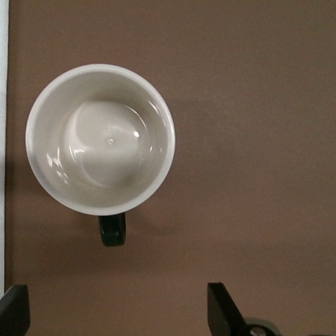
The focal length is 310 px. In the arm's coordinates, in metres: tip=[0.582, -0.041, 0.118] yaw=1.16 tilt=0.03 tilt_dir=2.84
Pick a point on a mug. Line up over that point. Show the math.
Mug: at (100, 137)
Where the gripper would land: (126, 229)
Gap right in the image ≈ -0.022 m
Gap up in the image ≈ 0.085 m
Image right, in the arm's axes = (cos(yaw), sin(yaw)) = (cos(1.16), sin(1.16)) = (0.399, 0.917)
Image up, in the arm's axes = (-sin(yaw), cos(yaw)) = (-0.917, 0.399)
Move = gap right · image right + gap up · image up = -0.022 · (0.399, 0.917) + 0.085 · (-0.917, 0.399) = (-0.087, 0.014) m
New position = tip + move = (0.582, -0.041) + (-0.087, 0.014) = (0.495, -0.027) m
Distance to move = √((-0.087)² + 0.014²) = 0.088 m
Lined up before the move (within 0.02 m)? 0.088 ≥ 0.02, so no
